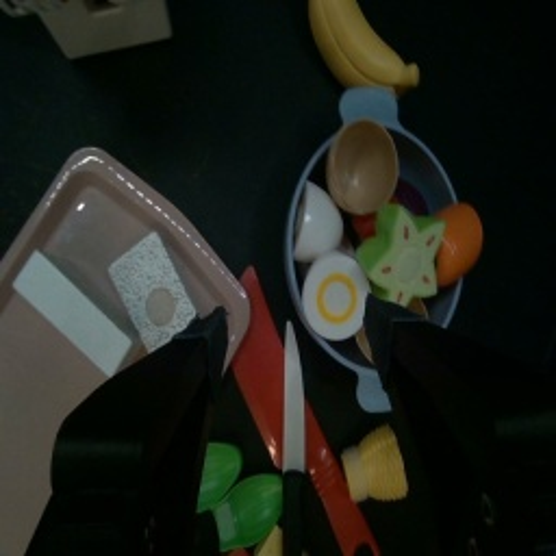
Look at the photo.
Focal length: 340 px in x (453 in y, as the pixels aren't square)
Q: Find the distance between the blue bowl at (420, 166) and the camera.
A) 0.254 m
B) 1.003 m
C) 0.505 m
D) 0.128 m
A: A
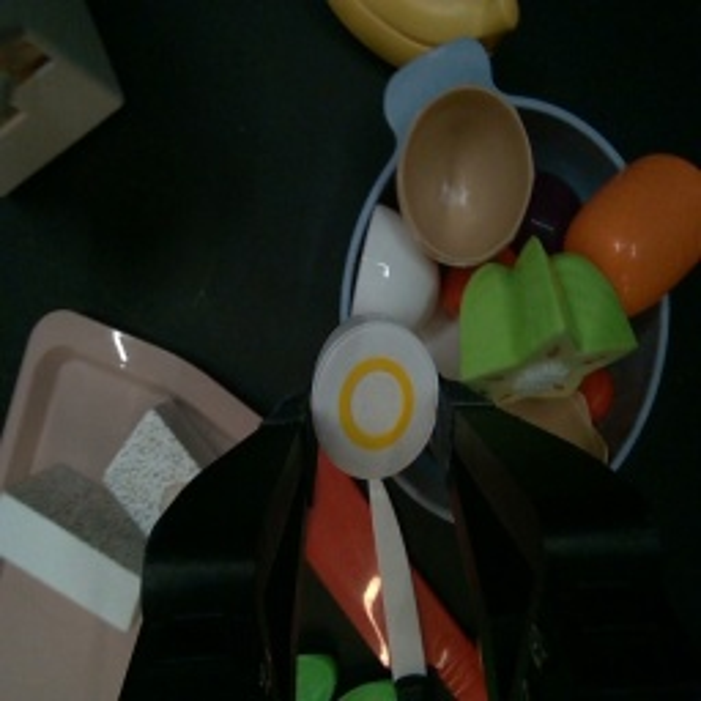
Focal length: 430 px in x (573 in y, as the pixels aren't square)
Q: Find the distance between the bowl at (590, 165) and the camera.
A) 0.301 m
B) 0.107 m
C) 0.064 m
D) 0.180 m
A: D
